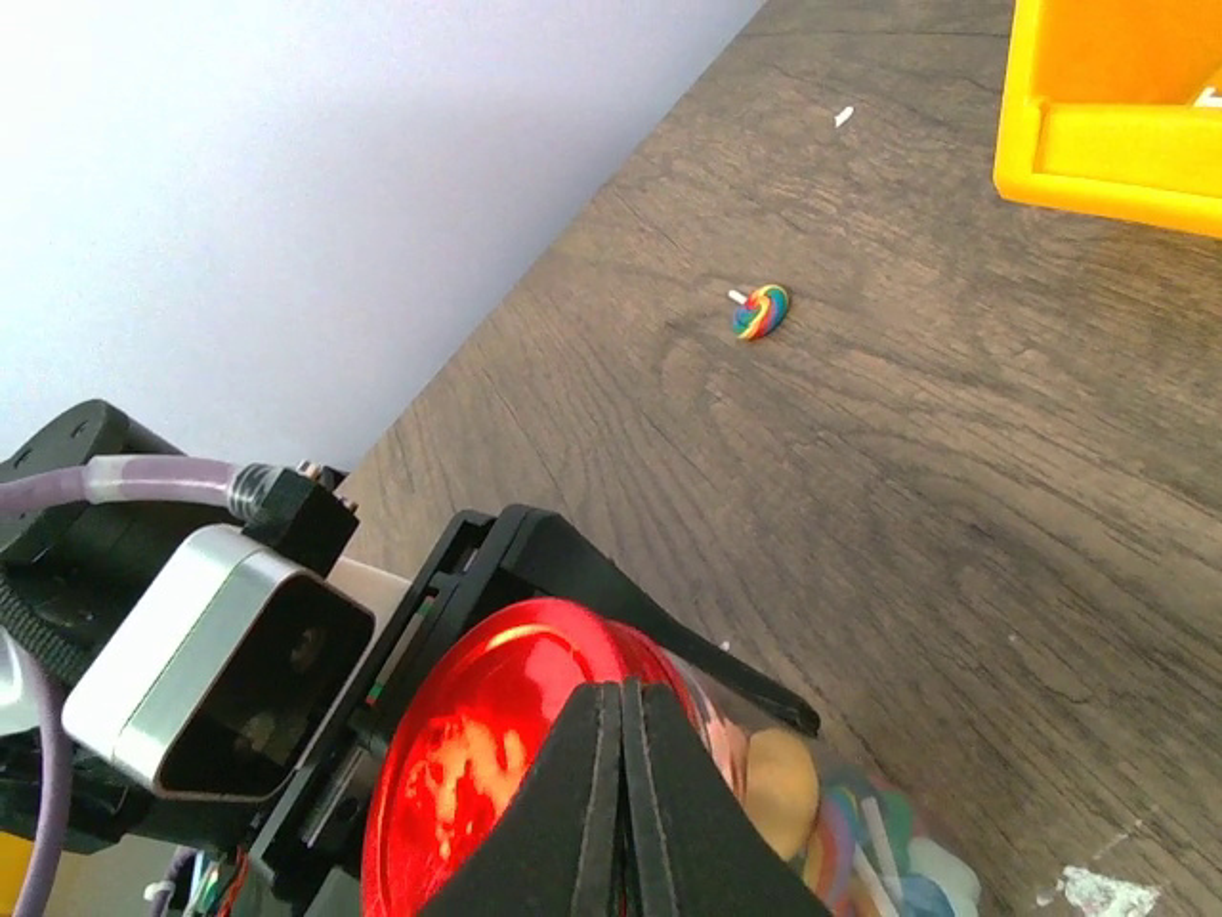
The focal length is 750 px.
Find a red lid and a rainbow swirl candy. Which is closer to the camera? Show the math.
Red lid: at (485, 707), depth ≈ 12.9 cm
Rainbow swirl candy: at (766, 306), depth ≈ 32.6 cm
Compare the depths: 12.9 < 32.6
Closer to the camera: red lid
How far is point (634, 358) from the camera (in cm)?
39.2
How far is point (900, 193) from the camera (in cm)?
31.4
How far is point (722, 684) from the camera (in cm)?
16.5
